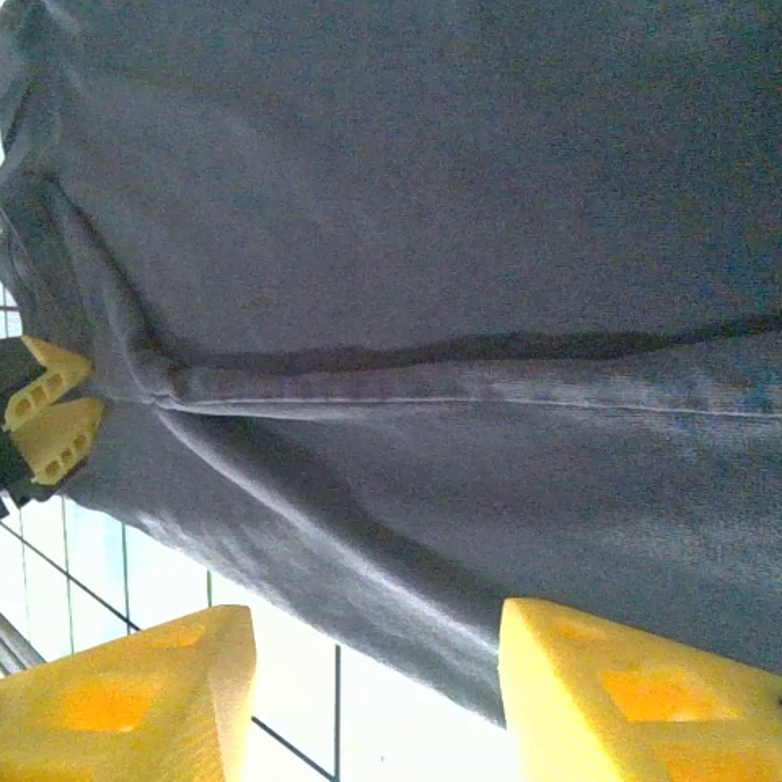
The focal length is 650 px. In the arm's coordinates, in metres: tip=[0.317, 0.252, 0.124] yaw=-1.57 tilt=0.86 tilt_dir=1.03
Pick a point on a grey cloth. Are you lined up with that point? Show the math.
Grey cloth: pixel (466, 305)
Where the gripper would land if lowered straight down: (667, 504)
Offset right in the picture ≈ -0.062 m
Offset up in the picture ≈ 0.057 m
Picture right, in the arm's axes = (cos(yaw), sin(yaw)) = (cos(-1.57), sin(-1.57)) = (0.001, -1.000)
Picture up, in the arm's axes = (-sin(yaw), cos(yaw)) = (1.000, 0.001)
Move = offset right × picture right + offset up × picture up = -0.062 × (0.001, -1.000) + 0.057 × (1.000, 0.001) = (0.057, 0.062) m
Target = tip + move = (0.317, 0.252) + (0.057, 0.062) = (0.374, 0.314) m
Distance to move = √(0.057² + 0.062²) = 0.084 m
Lined up (within 0.02 m)? 0.084 ≥ 0.02, so no
